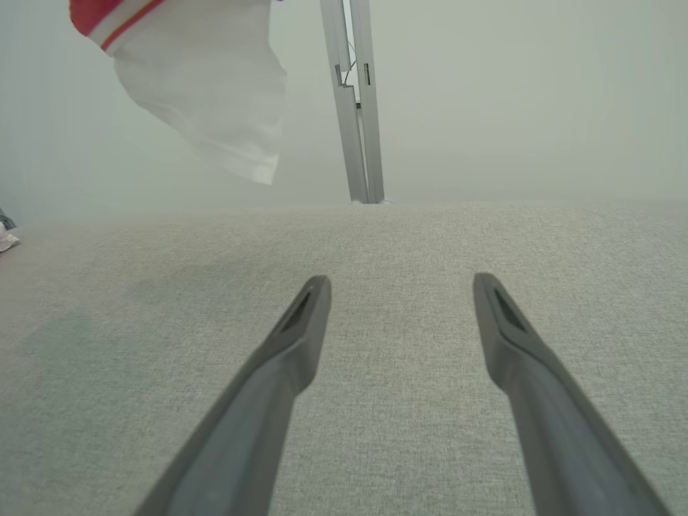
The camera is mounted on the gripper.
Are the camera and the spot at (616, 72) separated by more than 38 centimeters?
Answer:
Yes.
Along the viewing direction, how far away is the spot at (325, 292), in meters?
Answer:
I'd estimate 0.105 meters.
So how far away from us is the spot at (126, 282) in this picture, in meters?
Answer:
About 0.358 meters.
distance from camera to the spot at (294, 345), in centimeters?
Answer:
Close to 8.4 centimeters.
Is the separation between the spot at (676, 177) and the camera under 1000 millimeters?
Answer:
Yes.
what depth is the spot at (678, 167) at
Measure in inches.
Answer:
About 23.0 inches.
